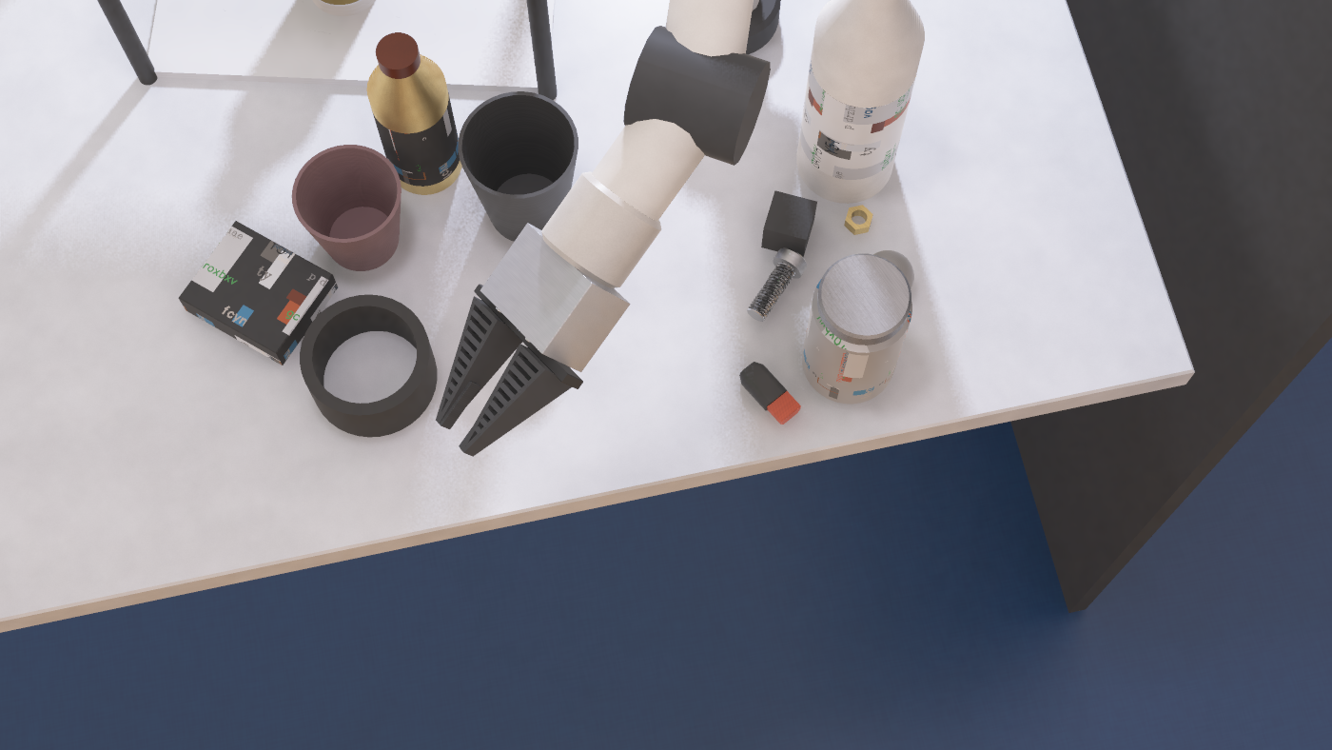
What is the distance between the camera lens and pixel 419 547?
2129 mm

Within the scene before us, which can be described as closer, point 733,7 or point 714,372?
point 733,7

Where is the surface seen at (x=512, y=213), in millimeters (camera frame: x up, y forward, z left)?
(118, 1336, 113)

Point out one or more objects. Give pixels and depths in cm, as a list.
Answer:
- cube [789, 223]: 137.3 cm
- nut [858, 212]: 140.7 cm

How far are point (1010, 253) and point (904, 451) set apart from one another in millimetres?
793

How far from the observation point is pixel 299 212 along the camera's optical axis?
52.25 inches

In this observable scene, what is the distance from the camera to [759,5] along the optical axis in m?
1.440

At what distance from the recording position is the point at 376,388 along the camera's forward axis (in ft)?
4.464

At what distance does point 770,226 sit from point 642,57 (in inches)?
15.52

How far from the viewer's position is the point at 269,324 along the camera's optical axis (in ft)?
4.433

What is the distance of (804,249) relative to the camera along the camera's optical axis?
54.51 inches

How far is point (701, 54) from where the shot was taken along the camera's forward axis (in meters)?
0.995

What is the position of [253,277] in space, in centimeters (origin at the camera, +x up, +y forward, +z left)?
(7.3, 136.5, 31.0)

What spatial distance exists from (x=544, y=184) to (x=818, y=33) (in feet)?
0.898

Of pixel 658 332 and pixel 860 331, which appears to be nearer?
pixel 860 331

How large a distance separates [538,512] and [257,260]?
0.939 feet

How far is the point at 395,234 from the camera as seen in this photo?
4.488 feet
